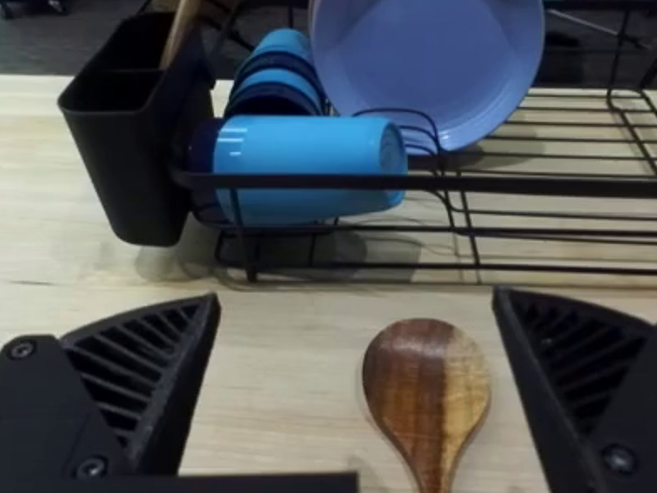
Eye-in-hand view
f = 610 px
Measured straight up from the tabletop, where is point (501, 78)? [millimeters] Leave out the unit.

73

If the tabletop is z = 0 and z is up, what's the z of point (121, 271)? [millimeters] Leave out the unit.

0

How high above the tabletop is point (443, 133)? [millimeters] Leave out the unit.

32

